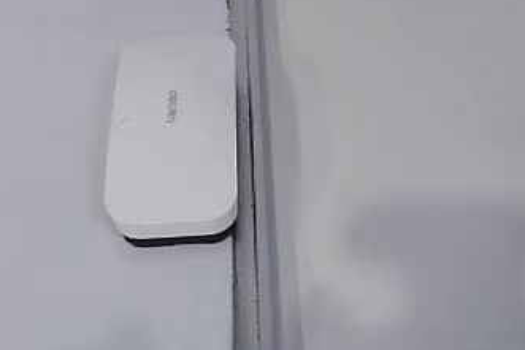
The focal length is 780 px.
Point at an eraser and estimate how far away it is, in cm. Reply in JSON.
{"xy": [173, 140], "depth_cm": 37.7}
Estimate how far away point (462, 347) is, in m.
0.341
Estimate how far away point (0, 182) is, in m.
0.400
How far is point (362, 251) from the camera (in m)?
0.373
